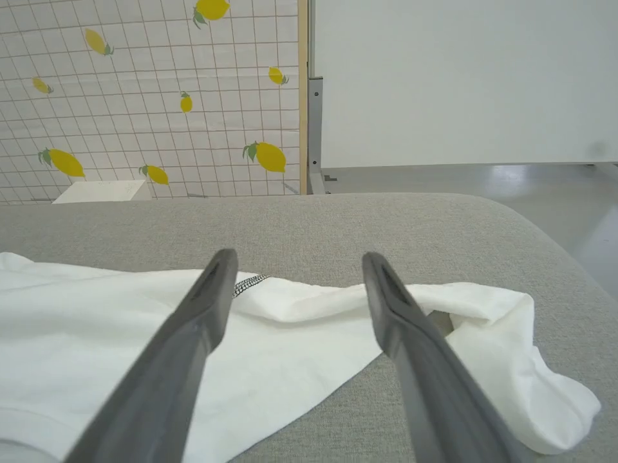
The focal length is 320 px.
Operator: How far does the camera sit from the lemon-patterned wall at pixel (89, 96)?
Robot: roughly 74 centimeters
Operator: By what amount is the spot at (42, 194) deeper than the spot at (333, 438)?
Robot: roughly 71 centimeters
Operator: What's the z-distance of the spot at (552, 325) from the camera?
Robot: roughly 27 centimeters
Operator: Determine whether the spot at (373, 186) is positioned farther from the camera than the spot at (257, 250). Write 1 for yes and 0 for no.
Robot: 1
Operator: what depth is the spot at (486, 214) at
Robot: roughly 41 centimeters
